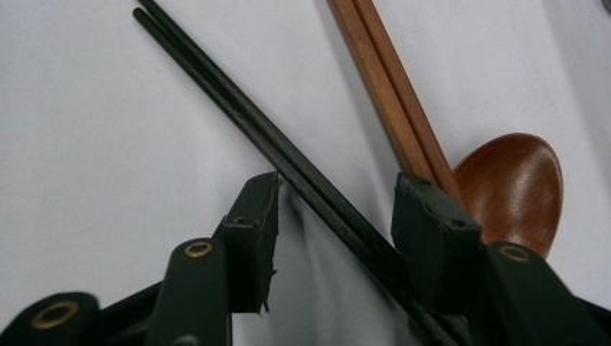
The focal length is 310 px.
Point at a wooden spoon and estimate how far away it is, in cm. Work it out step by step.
Location: (516, 188)
Opposite edges: (455, 175), (562, 202)
Size in pixels = √((562 - 455)² + (202 - 175)²) = 110 px
Actual size ≈ 3.5 cm
Distance from the camera = focal length · actual size / size in pixels = 310 · 3.5 / 110 = 9.9 cm
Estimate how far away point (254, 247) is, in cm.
6.4
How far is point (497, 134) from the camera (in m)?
0.124
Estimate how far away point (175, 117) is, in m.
0.109
